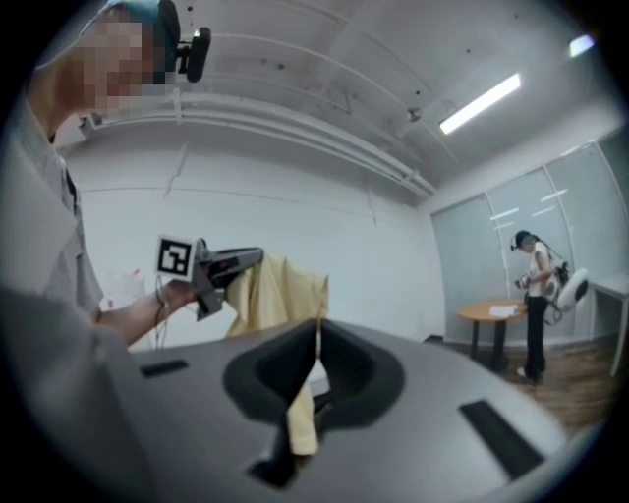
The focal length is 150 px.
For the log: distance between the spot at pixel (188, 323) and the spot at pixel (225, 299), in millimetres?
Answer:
My estimate is 1179 millimetres.
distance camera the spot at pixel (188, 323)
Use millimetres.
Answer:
That's 887 millimetres.
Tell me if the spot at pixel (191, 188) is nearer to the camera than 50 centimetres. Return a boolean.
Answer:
false
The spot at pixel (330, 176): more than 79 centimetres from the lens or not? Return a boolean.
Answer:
true
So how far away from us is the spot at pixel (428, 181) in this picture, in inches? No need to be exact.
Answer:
The depth is 96 inches.
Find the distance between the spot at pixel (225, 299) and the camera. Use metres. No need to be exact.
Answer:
Approximately 0.26 metres.
